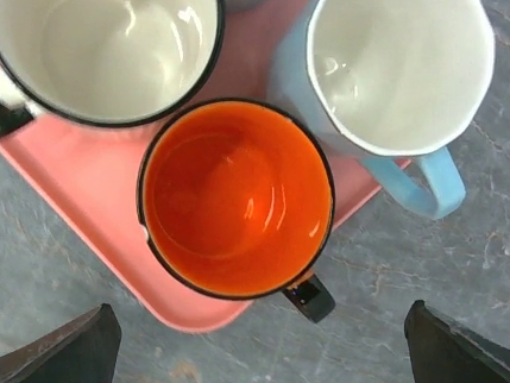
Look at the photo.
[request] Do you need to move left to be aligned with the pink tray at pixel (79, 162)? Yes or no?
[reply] yes
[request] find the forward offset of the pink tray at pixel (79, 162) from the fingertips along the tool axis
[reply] around 14.0 cm
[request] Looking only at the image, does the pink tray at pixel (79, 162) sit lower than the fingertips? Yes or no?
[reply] no
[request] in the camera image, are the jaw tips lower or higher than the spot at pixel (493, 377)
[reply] higher
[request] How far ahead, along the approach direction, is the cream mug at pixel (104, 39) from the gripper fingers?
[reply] around 18.6 cm
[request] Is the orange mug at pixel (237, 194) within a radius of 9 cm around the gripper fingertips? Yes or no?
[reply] no
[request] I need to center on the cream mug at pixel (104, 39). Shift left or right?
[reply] left
